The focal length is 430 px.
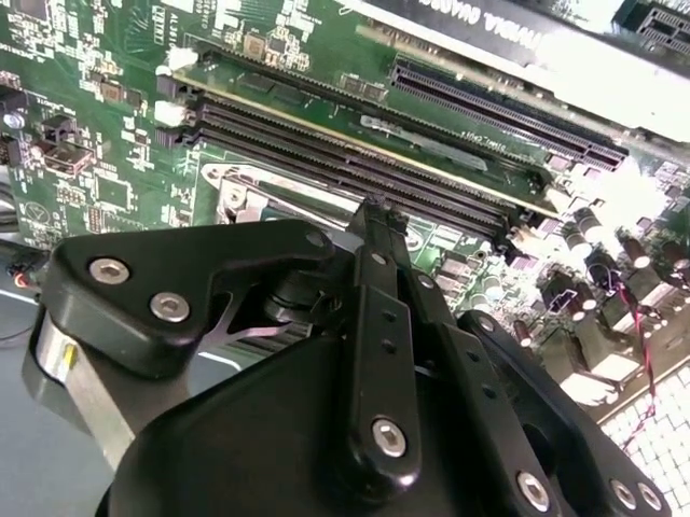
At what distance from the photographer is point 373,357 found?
0.251 feet

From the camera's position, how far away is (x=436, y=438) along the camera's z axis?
0.075 m

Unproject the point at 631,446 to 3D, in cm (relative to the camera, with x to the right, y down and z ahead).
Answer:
(12.6, 8.3, 18.5)

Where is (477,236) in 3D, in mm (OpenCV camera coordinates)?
(58, -9, 187)

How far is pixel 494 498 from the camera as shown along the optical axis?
6.3 centimetres

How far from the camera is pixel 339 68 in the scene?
0.506 ft

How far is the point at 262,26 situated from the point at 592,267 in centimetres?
16.7

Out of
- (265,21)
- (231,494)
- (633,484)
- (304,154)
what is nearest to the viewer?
(231,494)

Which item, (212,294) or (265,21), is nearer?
(212,294)

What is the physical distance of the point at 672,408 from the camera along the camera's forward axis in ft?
0.568

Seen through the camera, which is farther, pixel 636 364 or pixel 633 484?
pixel 636 364

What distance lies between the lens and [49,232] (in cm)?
22.2

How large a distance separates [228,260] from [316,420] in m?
0.038

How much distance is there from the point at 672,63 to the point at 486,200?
0.095m

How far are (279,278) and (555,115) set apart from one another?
0.117 m

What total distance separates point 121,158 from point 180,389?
0.498ft

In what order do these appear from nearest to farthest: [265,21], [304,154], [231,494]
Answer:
[231,494] → [265,21] → [304,154]

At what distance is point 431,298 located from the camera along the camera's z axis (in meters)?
0.117

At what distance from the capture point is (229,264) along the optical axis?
0.088 metres

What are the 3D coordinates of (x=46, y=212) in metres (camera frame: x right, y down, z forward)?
(-0.149, -0.022, 0.213)

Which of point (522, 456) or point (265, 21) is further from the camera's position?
point (265, 21)

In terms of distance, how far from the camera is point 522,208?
167 millimetres

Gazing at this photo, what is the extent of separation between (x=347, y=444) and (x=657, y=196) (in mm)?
174
